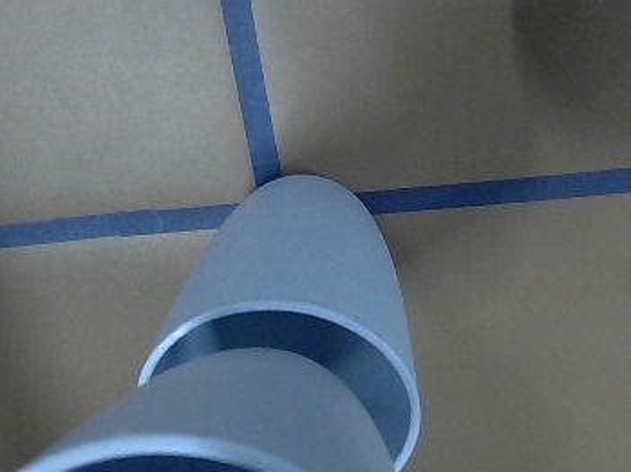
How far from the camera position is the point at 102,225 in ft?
1.062

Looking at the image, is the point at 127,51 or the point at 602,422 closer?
the point at 127,51

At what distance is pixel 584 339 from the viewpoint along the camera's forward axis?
0.333 metres

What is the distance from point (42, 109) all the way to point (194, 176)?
0.187 feet

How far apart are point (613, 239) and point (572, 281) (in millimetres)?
23

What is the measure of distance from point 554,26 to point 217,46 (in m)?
0.111

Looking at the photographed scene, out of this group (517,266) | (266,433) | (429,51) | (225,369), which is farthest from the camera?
(517,266)

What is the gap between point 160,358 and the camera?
0.719 ft

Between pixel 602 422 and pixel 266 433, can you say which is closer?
pixel 266 433

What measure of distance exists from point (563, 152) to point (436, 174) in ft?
0.148

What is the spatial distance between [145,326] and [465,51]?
167 mm

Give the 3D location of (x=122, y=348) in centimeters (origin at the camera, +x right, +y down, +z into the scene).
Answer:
(-8.0, 4.7, 35.1)

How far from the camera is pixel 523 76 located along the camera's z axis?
284 mm

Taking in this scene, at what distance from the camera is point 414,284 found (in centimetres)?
32.7

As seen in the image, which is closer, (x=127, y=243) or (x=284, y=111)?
(x=284, y=111)

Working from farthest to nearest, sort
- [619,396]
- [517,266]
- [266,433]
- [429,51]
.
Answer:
[619,396] > [517,266] > [429,51] > [266,433]

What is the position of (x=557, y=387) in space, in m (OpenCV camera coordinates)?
(0.101, 0.063, 0.345)

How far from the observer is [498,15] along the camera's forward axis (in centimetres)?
27.6

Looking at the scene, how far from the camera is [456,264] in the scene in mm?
321

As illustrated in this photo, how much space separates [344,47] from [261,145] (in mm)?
46

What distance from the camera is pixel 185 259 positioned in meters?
0.329

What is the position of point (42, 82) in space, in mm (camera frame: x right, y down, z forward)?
(-94, -53, 299)

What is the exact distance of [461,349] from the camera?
0.340 m
